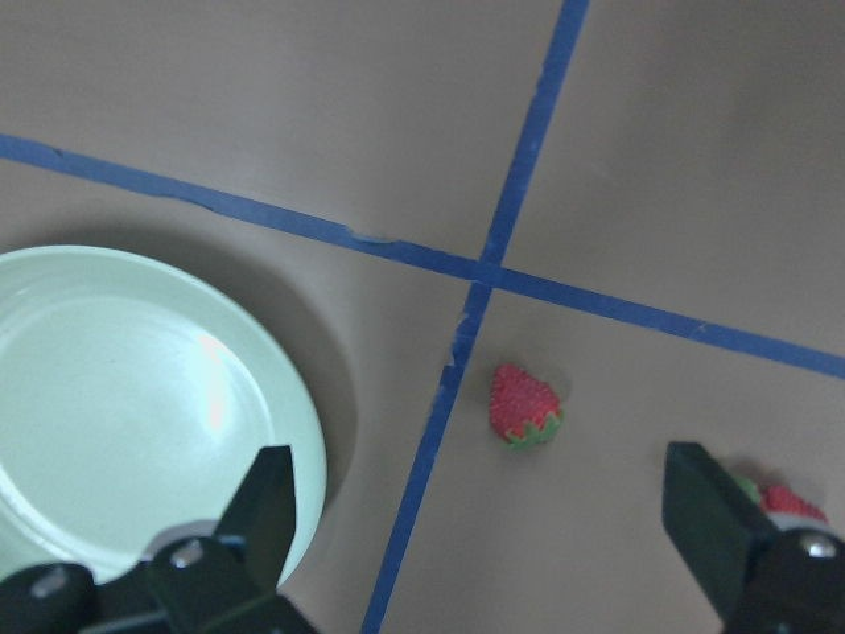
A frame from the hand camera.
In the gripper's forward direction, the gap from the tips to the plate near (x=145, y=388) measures 118 mm.
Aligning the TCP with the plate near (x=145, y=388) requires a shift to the left.
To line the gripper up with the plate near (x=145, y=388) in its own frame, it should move 145 mm left and 20 mm down.
